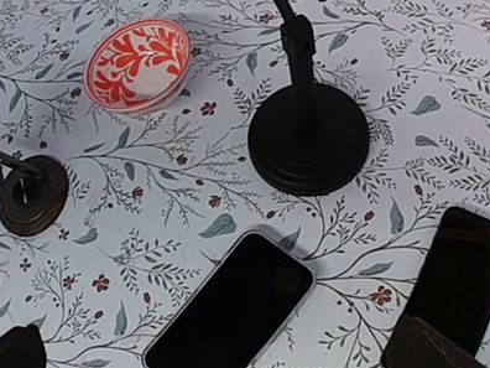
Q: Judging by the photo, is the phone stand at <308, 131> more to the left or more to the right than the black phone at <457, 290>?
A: left
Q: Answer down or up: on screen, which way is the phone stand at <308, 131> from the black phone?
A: up
